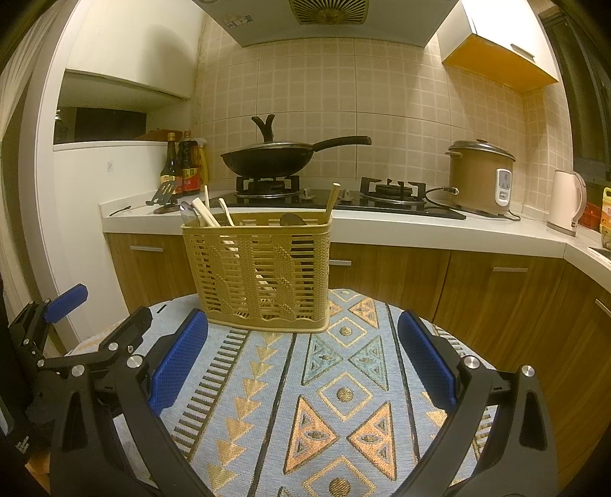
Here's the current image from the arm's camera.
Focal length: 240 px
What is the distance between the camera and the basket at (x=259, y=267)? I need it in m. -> 0.270 m.
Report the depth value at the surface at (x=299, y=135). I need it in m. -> 0.952 m.
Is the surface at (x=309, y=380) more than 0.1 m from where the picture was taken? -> Yes.
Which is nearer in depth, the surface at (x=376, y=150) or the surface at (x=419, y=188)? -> The surface at (x=419, y=188).
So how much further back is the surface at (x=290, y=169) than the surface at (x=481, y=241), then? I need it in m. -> 0.297 m.
